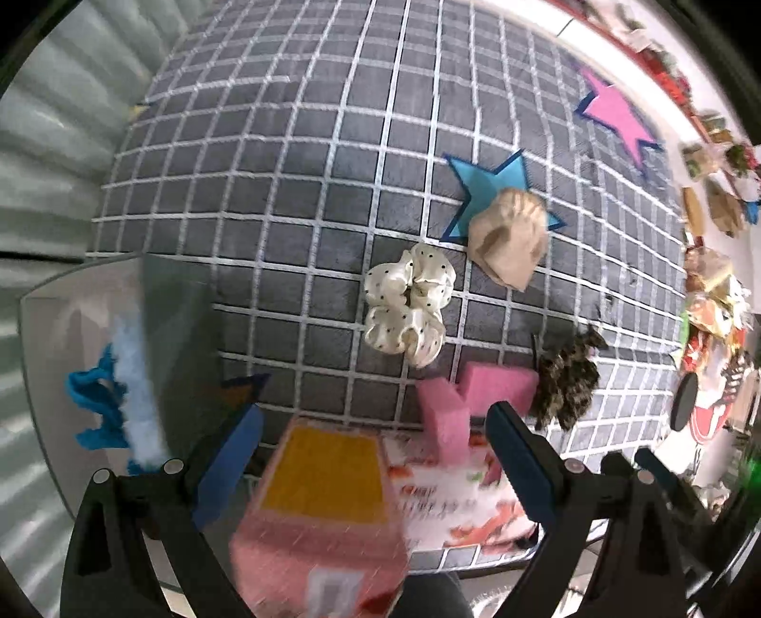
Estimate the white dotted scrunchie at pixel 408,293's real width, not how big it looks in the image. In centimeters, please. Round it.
6 centimeters

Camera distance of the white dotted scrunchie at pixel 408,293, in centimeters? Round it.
23 centimeters

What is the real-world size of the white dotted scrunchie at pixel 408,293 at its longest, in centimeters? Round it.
9 centimeters

